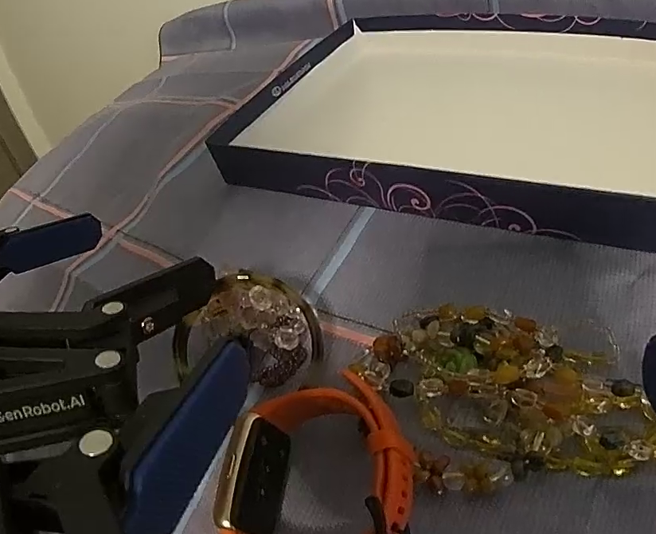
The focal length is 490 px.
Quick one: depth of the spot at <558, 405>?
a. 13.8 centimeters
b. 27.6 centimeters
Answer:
a
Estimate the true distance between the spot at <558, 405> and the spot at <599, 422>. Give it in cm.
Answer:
1.6 centimeters
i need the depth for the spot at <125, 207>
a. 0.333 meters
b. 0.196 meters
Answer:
a
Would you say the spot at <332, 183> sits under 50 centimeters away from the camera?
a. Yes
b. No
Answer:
a
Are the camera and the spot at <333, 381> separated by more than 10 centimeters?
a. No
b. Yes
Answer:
b
